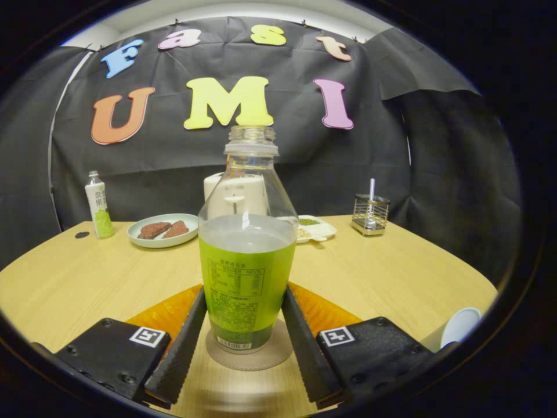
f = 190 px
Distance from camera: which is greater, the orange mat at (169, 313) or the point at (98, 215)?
the point at (98, 215)
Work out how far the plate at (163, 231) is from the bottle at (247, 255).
40.9 centimetres
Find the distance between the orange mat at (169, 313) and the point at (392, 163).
102.1 centimetres
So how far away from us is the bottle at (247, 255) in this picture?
8.0 centimetres
